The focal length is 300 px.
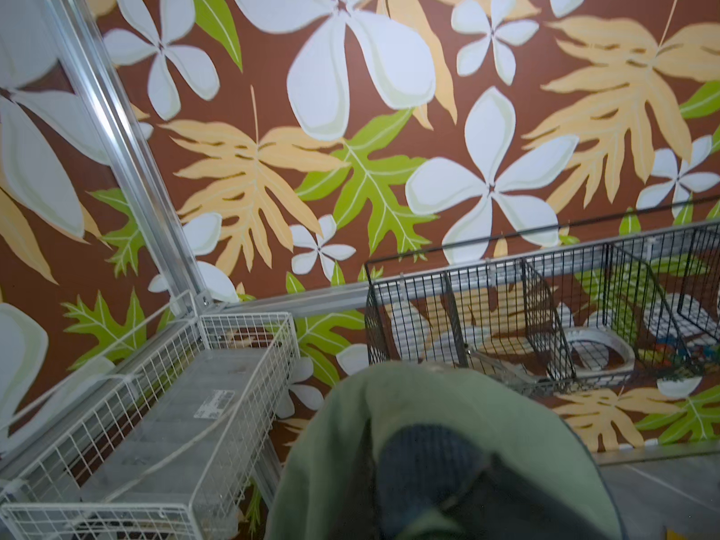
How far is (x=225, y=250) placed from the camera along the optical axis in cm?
48.9

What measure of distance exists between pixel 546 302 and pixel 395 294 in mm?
239

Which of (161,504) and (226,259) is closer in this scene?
(161,504)

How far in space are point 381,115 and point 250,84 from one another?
0.171 metres

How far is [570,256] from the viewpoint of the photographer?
1.299 feet

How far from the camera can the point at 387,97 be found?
0.379m

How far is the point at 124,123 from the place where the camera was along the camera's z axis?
424mm

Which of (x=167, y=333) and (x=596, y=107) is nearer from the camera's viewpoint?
(x=596, y=107)

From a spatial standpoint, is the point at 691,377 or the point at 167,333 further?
the point at 167,333

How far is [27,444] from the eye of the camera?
0.290m

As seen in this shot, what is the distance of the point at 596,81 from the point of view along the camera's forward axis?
0.343 metres

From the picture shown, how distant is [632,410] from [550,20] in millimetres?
608

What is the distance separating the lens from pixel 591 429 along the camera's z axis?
21.19 inches

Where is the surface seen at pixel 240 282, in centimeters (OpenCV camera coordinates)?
(-19.1, 1.8, 50.7)

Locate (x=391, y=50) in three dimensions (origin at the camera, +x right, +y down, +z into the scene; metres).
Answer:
(0.040, -0.248, 0.360)

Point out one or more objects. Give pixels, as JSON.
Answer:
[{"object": "cloth", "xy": [468, 401]}]

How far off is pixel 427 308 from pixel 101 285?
430mm

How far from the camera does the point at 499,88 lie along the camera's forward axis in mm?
359
